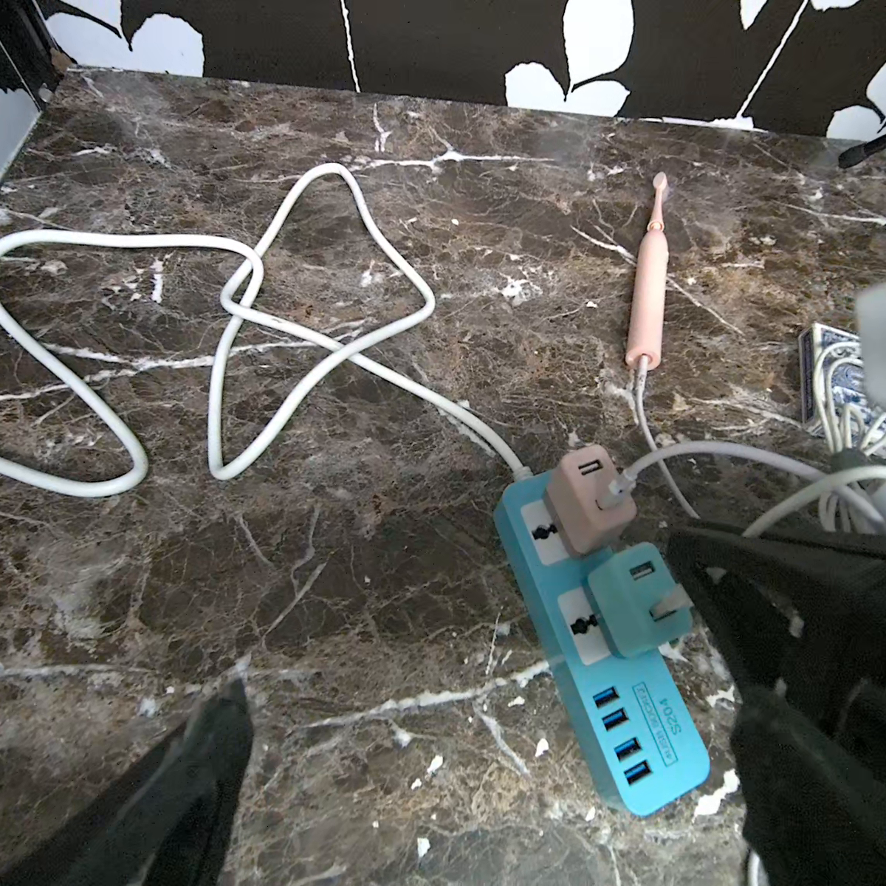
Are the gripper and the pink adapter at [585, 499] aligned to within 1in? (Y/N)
N

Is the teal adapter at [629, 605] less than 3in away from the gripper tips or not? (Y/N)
N

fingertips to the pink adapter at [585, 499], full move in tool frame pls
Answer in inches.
2.0 right, 1.9 down, 5.4 forward

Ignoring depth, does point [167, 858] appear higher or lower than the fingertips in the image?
lower

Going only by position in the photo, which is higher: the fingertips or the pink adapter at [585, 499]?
the pink adapter at [585, 499]

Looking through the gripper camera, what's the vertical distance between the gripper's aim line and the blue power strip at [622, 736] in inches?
5.5 down

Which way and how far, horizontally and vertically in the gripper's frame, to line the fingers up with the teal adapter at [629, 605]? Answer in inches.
2.6 right, 3.0 down

